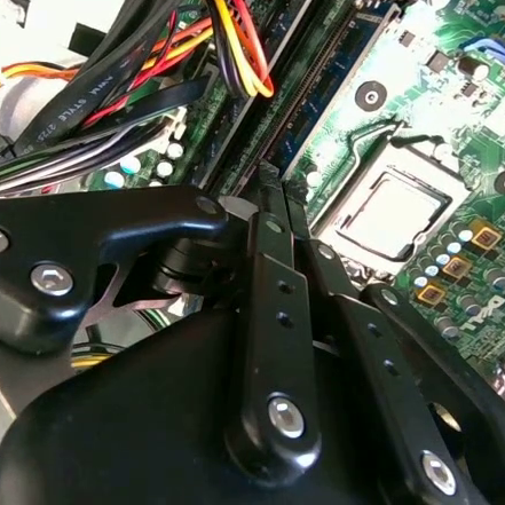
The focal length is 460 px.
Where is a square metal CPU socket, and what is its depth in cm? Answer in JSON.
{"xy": [403, 195], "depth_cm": 18.8}
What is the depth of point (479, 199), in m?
0.196
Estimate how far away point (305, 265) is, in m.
0.121
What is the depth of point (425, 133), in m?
0.178
